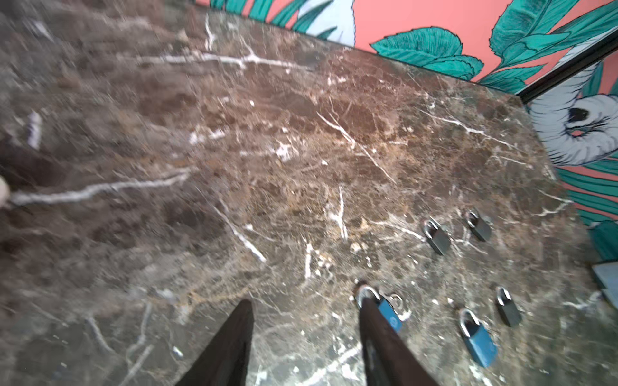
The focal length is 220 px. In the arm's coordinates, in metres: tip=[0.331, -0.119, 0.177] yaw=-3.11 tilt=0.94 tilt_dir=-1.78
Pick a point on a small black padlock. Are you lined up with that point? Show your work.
Small black padlock: at (507, 308)
Going straight down, the gripper lands at: (253, 300)
Offset right in the picture ≈ 0.382 m
Offset up in the picture ≈ -0.017 m
Picture right, in the arm's axes = (cos(yaw), sin(yaw)) = (cos(-3.11), sin(-3.11)) = (-1.000, -0.032)
Picture up, in the arm's axes = (-sin(yaw), cos(yaw)) = (0.032, -1.000)
Move = offset right * picture right + offset up * picture up = 0.382 * (-1.000, -0.032) + (-0.017) * (0.032, -1.000) = (-0.383, 0.005) m
New position = tip + move = (0.331, -0.119) + (-0.383, 0.005) = (-0.052, -0.114) m
Length of the move = sqrt((-0.383)^2 + 0.005^2) = 0.383 m
Lined up (within 0.02 m)? 0.383 >= 0.02, so no
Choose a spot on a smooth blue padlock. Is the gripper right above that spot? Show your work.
Smooth blue padlock: at (479, 343)
Going straight down, the gripper lands at: (253, 300)
Offset right in the picture ≈ 0.302 m
Offset up in the picture ≈ -0.053 m
Picture right, in the arm's axes = (cos(yaw), sin(yaw)) = (cos(-3.11), sin(-3.11)) = (-1.000, -0.032)
Picture up, in the arm's axes = (-sin(yaw), cos(yaw)) = (0.032, -1.000)
Move = offset right * picture right + offset up * picture up = 0.302 * (-1.000, -0.032) + (-0.053) * (0.032, -1.000) = (-0.304, 0.043) m
New position = tip + move = (0.331, -0.119) + (-0.304, 0.043) = (0.027, -0.076) m
Length of the move = sqrt((-0.304)^2 + 0.043^2) = 0.307 m
Lined up (within 0.02 m)? 0.307 >= 0.02, so no
